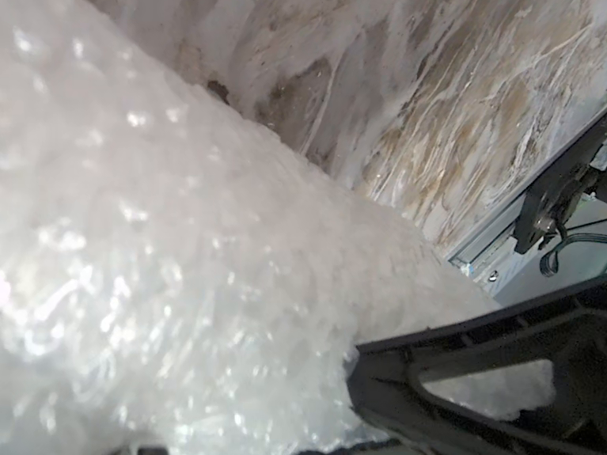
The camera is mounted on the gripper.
How much larger is the depth of the surface at 566,94 than that of the surface at 397,381 (inches)? Don't use digits. ten inches
Which is nearer to us in this shot, the surface at 320,441 or the surface at 130,447? the surface at 130,447
Depth estimate for the surface at 343,130, please. Give it in inches. Don't use digits. nine inches
